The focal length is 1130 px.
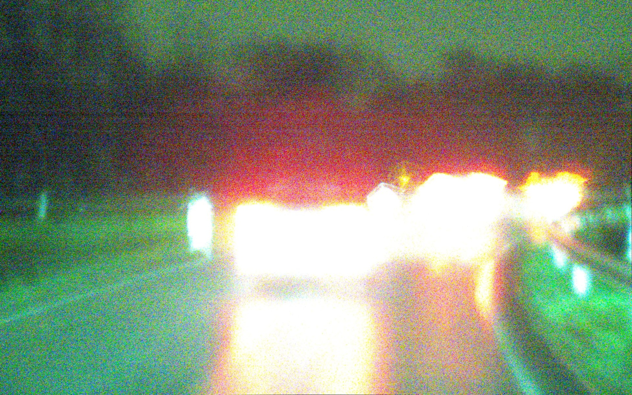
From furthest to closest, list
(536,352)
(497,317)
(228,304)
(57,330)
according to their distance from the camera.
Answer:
1. (228,304)
2. (497,317)
3. (57,330)
4. (536,352)

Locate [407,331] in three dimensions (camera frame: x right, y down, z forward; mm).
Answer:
(955, 1402, 11509)

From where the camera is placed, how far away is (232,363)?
9.39 meters

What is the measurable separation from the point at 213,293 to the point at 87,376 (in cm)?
603

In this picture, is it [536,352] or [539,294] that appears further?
[539,294]

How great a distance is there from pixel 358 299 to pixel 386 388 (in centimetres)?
579

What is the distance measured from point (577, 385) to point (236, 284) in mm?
6179

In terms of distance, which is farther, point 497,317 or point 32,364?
point 497,317

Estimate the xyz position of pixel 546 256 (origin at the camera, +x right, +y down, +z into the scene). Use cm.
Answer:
(441, 118, 2134)

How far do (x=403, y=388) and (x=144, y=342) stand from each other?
304cm

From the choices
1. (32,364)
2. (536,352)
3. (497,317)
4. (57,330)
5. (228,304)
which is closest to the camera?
(32,364)

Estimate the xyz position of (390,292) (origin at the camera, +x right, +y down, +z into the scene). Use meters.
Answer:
(1.02, 1.31, 15.05)

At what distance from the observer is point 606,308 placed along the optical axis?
41.3 feet

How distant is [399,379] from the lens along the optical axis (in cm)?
884

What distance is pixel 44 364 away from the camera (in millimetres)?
9074

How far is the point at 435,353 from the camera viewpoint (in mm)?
10101

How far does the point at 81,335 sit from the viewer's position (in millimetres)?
10714

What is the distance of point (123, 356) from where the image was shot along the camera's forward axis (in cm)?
947

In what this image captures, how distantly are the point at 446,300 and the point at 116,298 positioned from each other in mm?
4196

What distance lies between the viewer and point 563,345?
10500 millimetres

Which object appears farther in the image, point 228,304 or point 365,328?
point 228,304

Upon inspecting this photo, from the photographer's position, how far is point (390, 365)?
9.29 m

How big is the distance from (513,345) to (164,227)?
87.5 feet
